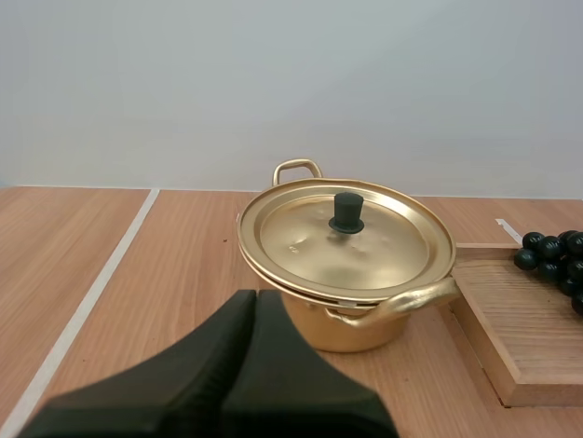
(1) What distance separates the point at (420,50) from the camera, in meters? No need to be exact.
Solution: 0.41 m.
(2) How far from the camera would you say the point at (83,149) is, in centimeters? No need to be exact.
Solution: 46 cm.
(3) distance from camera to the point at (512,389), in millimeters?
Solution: 233 mm.
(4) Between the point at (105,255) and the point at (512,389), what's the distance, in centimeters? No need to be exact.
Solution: 37 cm.
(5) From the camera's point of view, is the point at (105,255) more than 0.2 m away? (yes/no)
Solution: Yes.
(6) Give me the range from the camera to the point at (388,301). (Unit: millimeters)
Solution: 208 mm.
